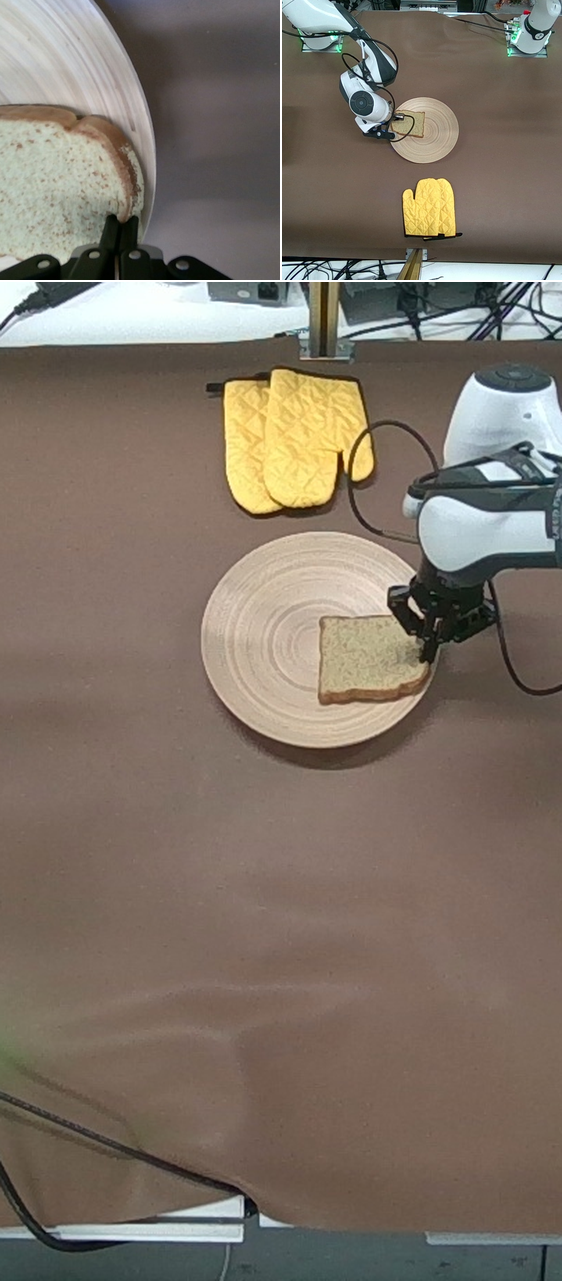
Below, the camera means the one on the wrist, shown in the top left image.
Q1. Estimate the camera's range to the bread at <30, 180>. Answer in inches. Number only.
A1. 6.6

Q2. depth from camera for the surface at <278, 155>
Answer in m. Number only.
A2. 0.199

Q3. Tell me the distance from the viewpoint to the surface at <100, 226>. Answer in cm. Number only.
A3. 16.5

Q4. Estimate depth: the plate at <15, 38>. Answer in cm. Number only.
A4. 15.9

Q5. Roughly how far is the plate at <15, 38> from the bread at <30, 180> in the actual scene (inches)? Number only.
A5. 3.2

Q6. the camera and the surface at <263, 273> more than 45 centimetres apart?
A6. No.

